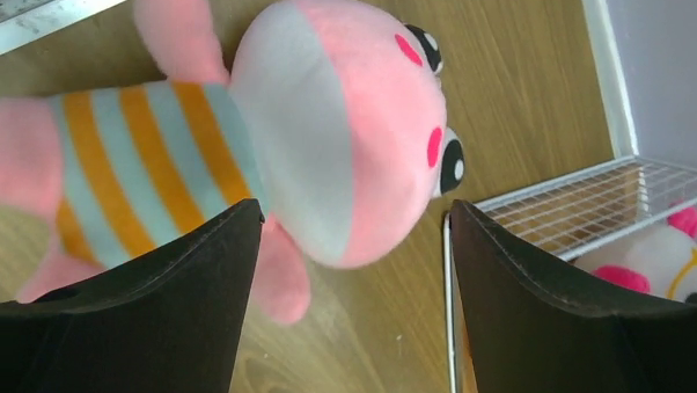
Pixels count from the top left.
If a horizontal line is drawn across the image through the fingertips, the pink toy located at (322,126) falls above it.
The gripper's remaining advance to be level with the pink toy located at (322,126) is 3 cm.
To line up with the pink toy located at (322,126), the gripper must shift left.
